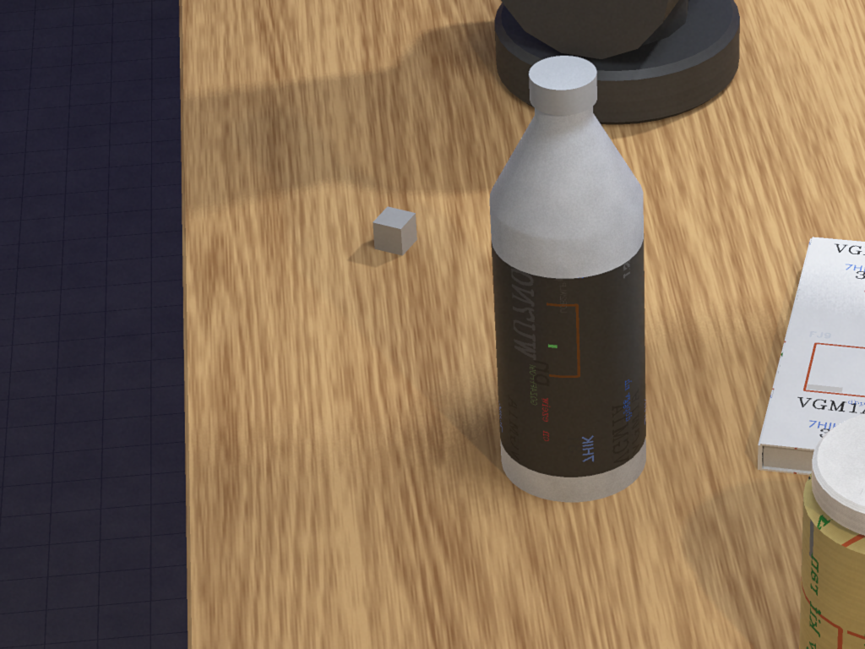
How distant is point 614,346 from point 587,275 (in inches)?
1.77

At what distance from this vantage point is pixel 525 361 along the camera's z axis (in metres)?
1.39

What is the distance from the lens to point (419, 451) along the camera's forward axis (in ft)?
4.81

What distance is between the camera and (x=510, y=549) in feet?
4.60

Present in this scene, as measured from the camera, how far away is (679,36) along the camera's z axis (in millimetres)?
1717

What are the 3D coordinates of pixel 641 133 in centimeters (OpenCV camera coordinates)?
(11.8, -10.8, 170.0)

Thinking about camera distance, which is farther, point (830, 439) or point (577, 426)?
point (577, 426)

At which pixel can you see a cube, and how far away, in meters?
[394, 231], 1.602 meters

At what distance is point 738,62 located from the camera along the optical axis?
1748 mm

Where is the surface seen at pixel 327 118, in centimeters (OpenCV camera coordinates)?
(-6.0, -11.8, 173.0)

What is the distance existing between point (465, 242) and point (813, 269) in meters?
0.19

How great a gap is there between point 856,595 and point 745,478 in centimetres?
19.9

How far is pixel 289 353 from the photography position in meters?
1.54

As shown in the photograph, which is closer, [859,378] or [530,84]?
[530,84]

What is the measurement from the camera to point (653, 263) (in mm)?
1592

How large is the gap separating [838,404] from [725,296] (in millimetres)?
128

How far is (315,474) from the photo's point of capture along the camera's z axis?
1.46 metres

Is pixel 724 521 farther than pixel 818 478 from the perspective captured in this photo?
Yes
